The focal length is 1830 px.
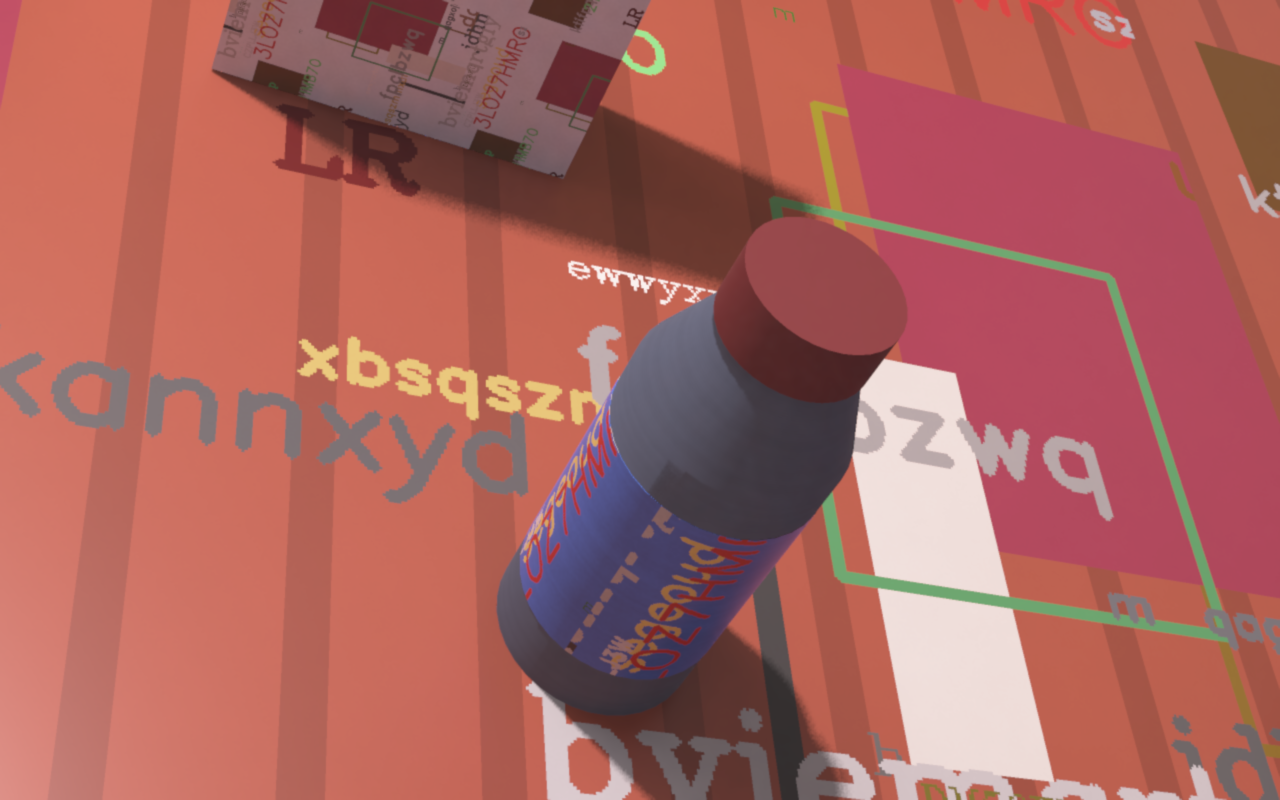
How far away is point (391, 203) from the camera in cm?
43.5

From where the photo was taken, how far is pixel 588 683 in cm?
36.0

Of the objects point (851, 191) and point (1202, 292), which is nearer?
point (851, 191)

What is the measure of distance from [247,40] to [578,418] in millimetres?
120

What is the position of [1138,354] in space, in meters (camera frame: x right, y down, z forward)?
(0.138, -0.013, 0.508)

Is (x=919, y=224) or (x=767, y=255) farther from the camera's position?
(x=919, y=224)

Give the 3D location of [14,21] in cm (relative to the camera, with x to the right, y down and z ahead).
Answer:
(-14.5, -8.8, 42.5)

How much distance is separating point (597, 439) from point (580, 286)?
0.375 feet

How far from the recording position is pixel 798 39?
1.771 ft

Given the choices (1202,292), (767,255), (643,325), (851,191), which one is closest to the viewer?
(767,255)

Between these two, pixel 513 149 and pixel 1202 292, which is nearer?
pixel 513 149

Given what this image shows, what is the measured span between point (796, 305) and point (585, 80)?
15.7 centimetres

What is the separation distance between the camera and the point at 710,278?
461 mm

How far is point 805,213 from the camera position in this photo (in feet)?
1.611

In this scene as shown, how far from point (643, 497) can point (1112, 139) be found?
1.001 feet

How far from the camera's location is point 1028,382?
48.3 cm

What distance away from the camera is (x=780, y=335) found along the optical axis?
29.5 centimetres

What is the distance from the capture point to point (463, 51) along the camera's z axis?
432 mm

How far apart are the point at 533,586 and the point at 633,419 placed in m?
0.054

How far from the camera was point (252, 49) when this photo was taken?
0.434 metres

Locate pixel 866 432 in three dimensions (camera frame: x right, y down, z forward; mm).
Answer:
(55, 8, 448)

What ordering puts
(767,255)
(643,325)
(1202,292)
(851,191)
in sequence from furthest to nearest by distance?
(1202,292), (851,191), (643,325), (767,255)

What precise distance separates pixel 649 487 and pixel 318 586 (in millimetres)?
80
